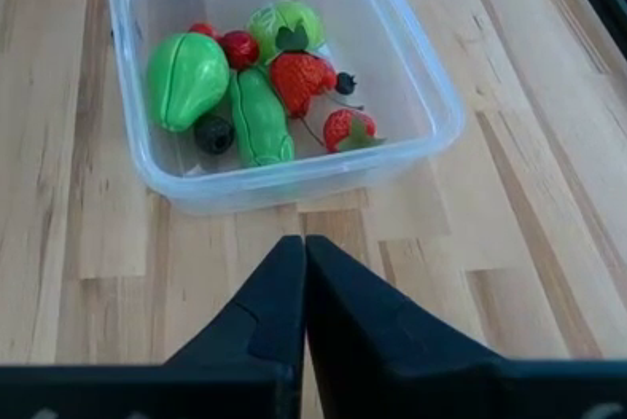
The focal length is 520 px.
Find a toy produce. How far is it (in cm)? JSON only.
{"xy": [188, 69], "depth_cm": 30.2}
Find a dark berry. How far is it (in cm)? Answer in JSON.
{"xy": [212, 128], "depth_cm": 31.5}
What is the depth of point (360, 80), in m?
0.356
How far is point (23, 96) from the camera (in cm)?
33.4
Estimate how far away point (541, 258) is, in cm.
30.7
